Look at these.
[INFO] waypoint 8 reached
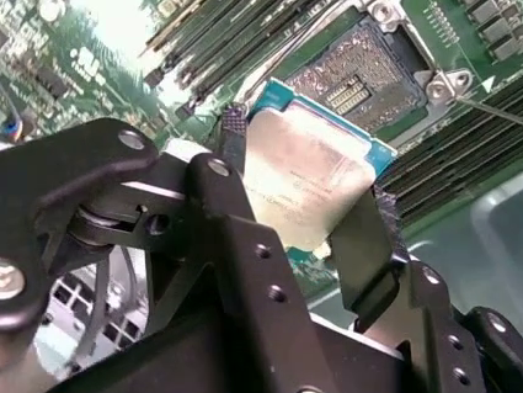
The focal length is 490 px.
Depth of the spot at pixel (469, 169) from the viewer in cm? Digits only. 25.3
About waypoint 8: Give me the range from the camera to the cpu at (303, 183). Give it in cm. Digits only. 15.1
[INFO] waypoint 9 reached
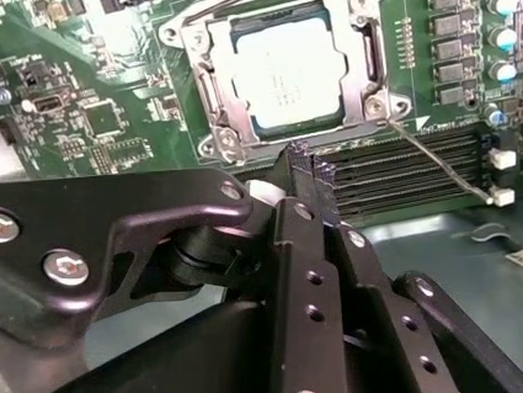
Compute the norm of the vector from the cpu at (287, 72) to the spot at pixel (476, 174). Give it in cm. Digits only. 10.7
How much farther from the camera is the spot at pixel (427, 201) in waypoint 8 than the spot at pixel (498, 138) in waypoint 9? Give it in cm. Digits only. 4.8
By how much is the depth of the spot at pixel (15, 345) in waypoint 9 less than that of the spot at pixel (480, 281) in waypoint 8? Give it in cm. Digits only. 15.7
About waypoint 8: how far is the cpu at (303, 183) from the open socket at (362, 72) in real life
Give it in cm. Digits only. 10.3
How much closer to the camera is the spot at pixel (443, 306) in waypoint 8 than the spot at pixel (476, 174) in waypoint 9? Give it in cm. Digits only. 13.2
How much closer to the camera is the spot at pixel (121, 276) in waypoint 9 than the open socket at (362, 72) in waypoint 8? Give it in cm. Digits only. 13.8
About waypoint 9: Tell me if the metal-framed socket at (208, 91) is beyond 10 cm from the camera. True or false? true
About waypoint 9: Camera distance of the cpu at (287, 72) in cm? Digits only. 21.4
